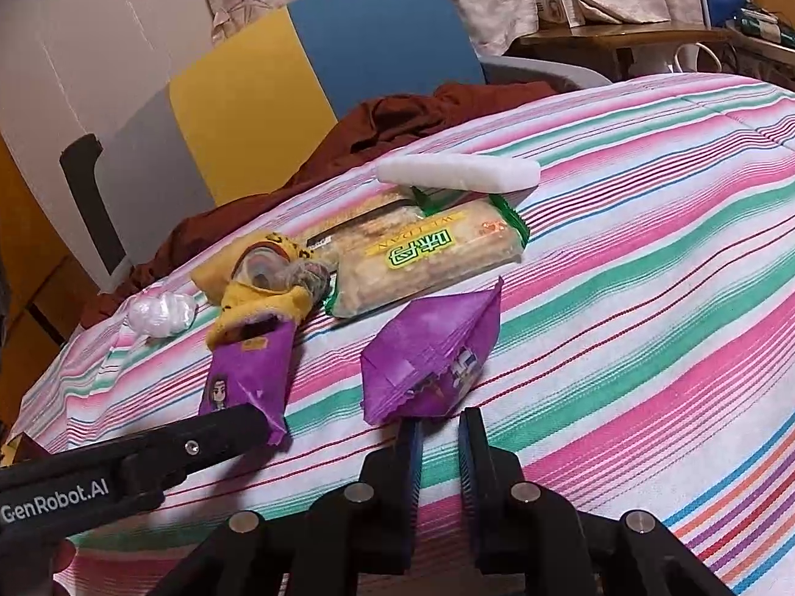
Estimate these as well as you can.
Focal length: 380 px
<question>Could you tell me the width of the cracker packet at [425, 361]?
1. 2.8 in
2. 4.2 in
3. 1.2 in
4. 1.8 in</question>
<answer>4. 1.8 in</answer>
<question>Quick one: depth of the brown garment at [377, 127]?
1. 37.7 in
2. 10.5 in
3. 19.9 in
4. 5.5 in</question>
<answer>3. 19.9 in</answer>
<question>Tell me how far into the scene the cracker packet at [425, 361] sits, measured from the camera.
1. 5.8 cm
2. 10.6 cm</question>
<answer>2. 10.6 cm</answer>
